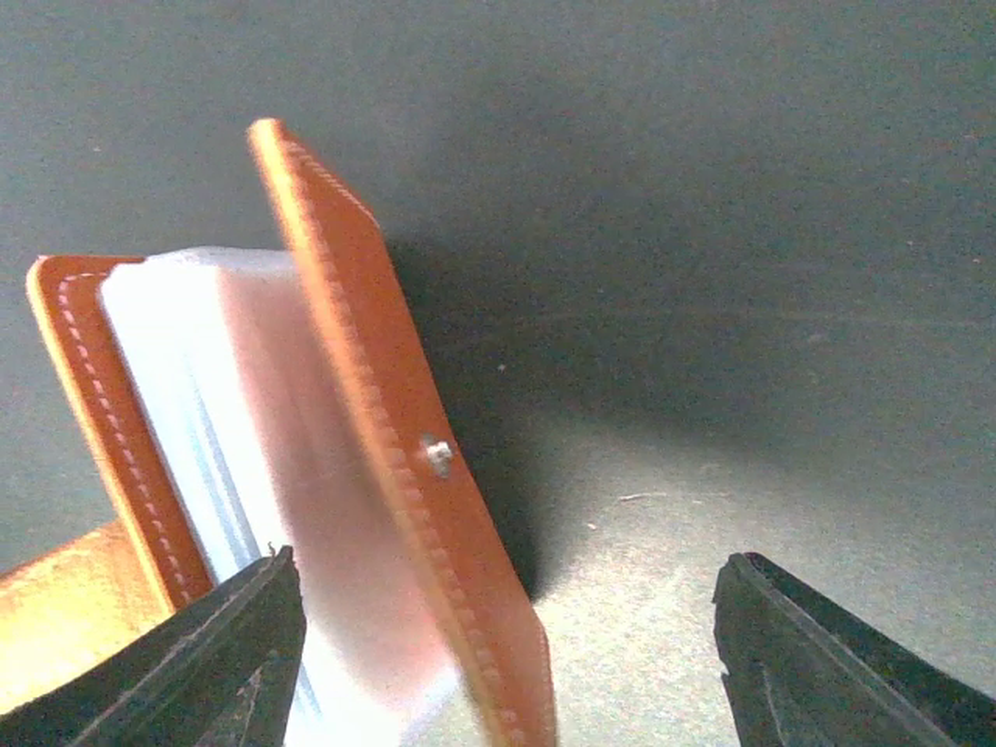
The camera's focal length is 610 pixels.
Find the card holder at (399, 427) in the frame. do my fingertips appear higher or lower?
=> Lower.
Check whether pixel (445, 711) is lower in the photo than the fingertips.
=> Yes.
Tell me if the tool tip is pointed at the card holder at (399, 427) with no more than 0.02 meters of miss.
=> No.
